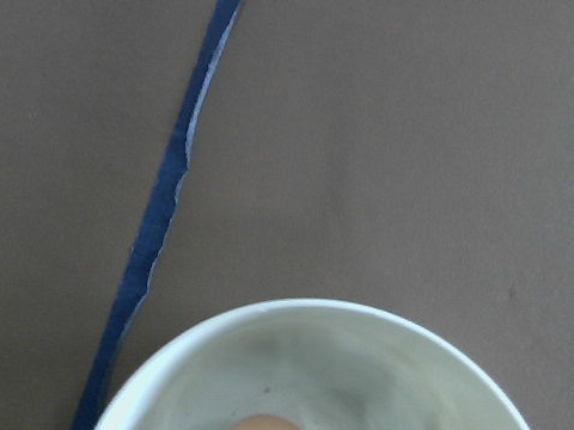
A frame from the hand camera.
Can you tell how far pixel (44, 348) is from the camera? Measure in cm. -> around 18.7 cm
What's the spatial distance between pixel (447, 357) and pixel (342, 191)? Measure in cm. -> around 6.4 cm
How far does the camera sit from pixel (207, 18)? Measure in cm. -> around 19.8 cm
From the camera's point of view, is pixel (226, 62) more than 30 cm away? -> no
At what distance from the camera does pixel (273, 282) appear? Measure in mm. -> around 190 mm
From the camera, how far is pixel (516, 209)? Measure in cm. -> around 19.5 cm
